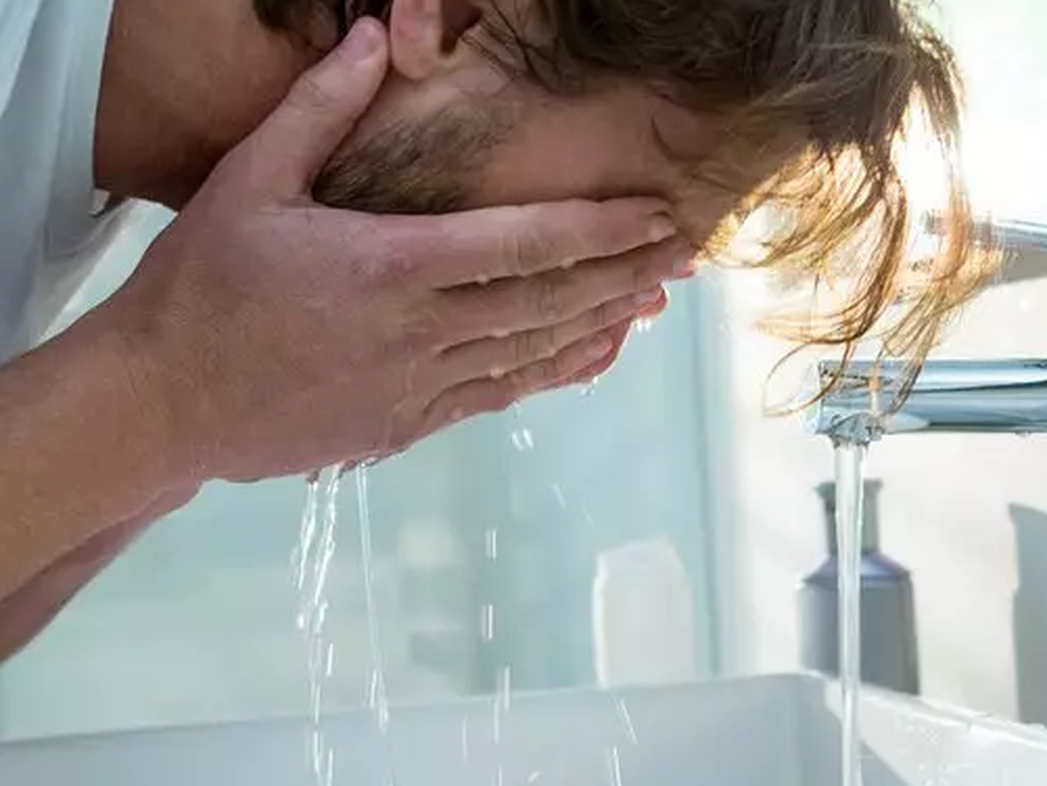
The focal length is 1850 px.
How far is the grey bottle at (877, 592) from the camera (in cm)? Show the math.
Edges: (869, 478), (878, 688)
True span ~ 12.8 cm
Span in the image = sqrt((878 - 869)**2 + (688 - 478)**2) = 210 px
Distance from the camera = focal length * true span / span in the image = 1850 * 12.8 / 210 = 112.8 cm
